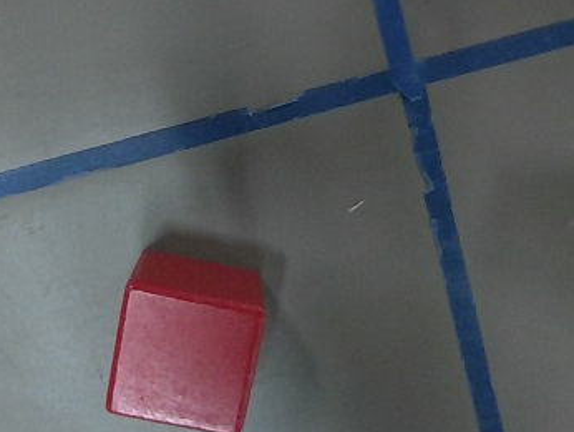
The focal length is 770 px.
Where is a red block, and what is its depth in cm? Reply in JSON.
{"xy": [193, 314], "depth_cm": 25.8}
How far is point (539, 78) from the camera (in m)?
0.295
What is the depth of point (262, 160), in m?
0.301
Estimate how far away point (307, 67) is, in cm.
29.4
